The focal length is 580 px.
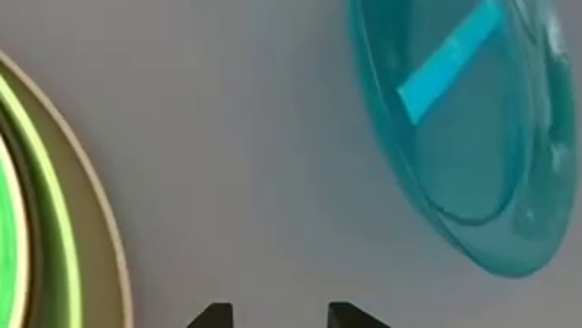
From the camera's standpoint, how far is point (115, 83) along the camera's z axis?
225 mm

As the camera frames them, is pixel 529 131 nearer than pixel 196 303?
No

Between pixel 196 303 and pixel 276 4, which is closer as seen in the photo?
pixel 196 303

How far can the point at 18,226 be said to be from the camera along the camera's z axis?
172mm

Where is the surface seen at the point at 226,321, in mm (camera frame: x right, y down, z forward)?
(-11, 26, 92)

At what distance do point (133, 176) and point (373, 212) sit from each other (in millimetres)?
95

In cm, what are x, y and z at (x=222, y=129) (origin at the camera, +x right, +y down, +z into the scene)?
(-2.7, -1.3, 23.0)

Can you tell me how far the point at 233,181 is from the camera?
22.5 centimetres

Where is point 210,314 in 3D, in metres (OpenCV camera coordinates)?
(-0.014, 0.026, 0.097)

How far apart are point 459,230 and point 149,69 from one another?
0.135 metres

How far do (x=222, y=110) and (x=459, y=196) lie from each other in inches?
3.81

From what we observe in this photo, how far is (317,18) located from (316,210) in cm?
8.1

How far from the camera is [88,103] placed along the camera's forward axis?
0.221m

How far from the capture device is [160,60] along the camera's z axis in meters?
0.232

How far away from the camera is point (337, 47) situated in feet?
0.817

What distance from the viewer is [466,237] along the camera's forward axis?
226 millimetres

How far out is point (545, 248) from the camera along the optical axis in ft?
0.784

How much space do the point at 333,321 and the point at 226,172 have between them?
0.131 meters

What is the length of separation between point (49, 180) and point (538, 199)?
18.1 centimetres

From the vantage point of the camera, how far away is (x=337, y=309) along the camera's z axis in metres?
0.103

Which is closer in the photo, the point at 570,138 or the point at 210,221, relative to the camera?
the point at 210,221
